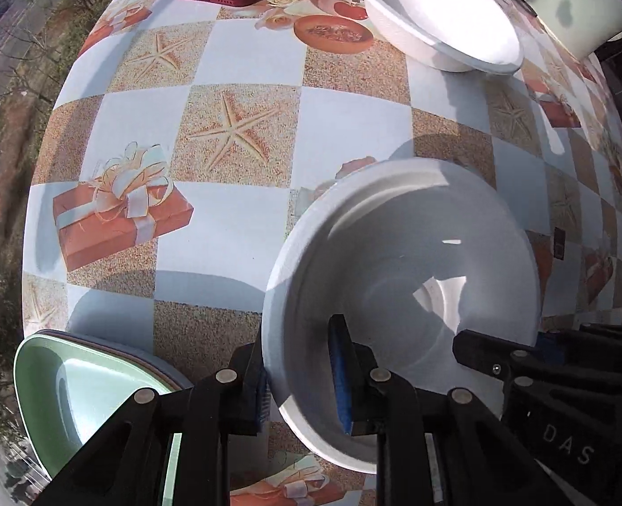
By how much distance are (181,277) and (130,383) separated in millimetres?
74

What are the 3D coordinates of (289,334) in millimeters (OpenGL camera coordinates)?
(-7, -27, -90)

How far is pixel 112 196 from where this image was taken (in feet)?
0.42

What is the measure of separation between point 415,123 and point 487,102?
0.08m

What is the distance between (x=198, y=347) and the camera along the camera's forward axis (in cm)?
13.5

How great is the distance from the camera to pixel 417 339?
5.21 inches

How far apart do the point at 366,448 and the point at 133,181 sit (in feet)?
0.58

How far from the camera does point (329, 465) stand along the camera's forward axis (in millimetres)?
141

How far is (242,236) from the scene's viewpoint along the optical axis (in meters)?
0.14

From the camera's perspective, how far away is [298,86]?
0.14m

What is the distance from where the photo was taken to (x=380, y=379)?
0.238 ft

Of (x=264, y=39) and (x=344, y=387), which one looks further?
(x=264, y=39)

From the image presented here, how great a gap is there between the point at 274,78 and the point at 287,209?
84mm

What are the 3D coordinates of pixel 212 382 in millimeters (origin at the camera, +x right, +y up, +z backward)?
(-29, -39, -71)

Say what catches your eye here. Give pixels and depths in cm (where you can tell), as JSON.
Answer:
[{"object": "pale green plate", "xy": [64, 396]}, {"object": "pale container", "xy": [580, 10]}, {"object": "white paper bowl", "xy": [402, 289], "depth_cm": 13.4}, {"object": "table", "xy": [237, 67], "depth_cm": 13.8}]

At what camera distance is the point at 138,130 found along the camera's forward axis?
131mm
